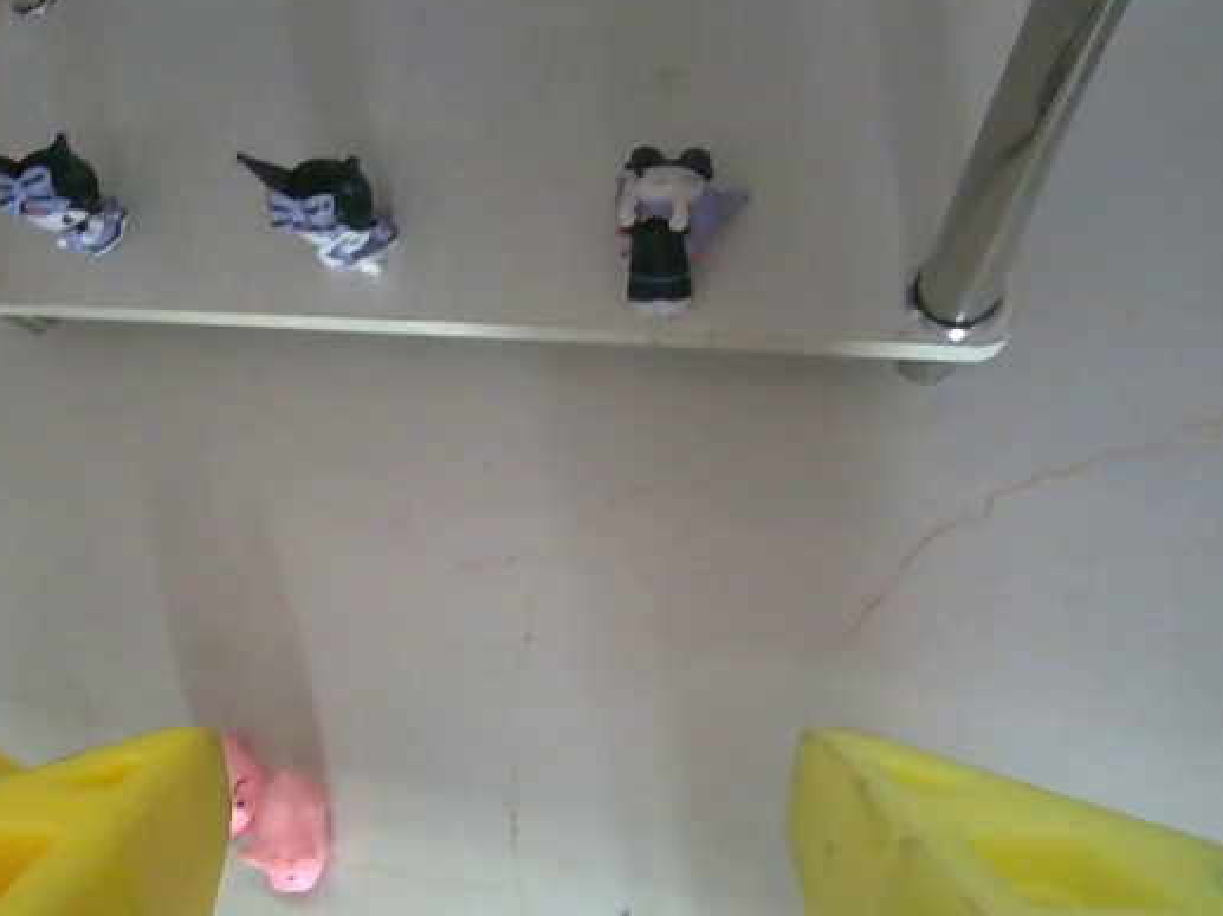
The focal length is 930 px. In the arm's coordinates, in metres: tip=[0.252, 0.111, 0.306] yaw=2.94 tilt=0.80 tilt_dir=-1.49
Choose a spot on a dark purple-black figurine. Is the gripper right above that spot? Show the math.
Dark purple-black figurine: pixel (673, 211)
Where the gripper would land: (712, 736)
Offset right in the picture: about 0.004 m
Offset up in the picture: about 0.172 m
Picture right, in the arm's axes = (cos(yaw), sin(yaw)) = (cos(2.94), sin(2.94)) = (-0.980, 0.200)
Picture up, in the arm's axes = (-sin(yaw), cos(yaw)) = (-0.200, -0.980)
Move = offset right * picture right + offset up * picture up = 0.004 * (-0.980, 0.200) + 0.172 * (-0.200, -0.980) = (-0.038, -0.168) m
Goal = tip + move = (0.252, 0.111) + (-0.038, -0.168) = (0.214, -0.057) m
Length of the move = sqrt((-0.038)^2 + (-0.168)^2) = 0.172 m
Lined up (within 0.02 m)? 0.172 >= 0.02, so no
